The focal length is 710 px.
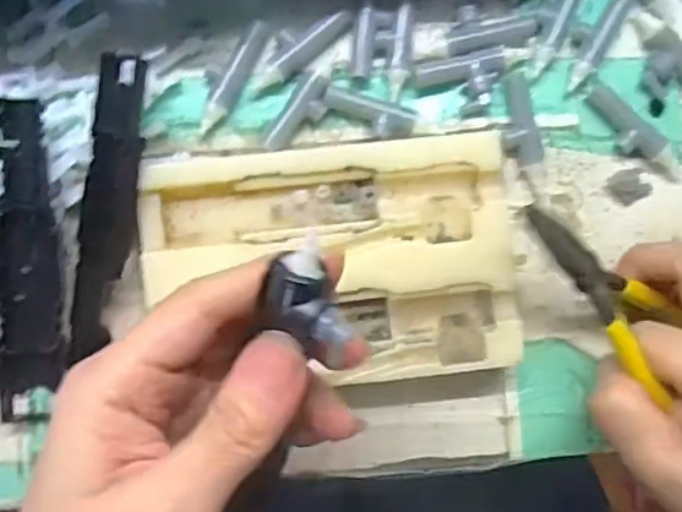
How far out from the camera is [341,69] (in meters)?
0.28

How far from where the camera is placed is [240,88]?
28.0 centimetres

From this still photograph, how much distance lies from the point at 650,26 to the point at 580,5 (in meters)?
0.03

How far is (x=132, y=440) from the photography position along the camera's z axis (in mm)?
178

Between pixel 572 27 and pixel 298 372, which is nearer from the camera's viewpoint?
pixel 298 372

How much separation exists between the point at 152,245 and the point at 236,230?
0.03 m

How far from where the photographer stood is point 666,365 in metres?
0.25

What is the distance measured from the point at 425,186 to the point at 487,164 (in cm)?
2.5

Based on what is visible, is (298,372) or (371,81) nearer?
(298,372)

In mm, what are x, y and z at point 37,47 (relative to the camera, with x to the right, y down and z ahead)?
(-117, -80, 273)

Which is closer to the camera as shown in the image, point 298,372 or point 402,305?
point 298,372

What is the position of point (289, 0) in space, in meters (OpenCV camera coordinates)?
(-0.021, -0.104, 0.289)

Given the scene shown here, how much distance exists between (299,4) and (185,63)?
52 mm

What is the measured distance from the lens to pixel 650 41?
11.56 inches

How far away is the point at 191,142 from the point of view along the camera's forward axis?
281 mm

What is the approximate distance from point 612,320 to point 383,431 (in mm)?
97

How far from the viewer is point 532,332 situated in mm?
288

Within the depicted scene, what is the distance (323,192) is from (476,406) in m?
0.11

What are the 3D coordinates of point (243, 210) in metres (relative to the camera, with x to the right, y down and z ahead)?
(-0.038, -0.018, 0.274)

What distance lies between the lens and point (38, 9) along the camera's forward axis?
0.28 meters

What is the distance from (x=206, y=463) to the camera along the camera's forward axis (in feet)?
0.57
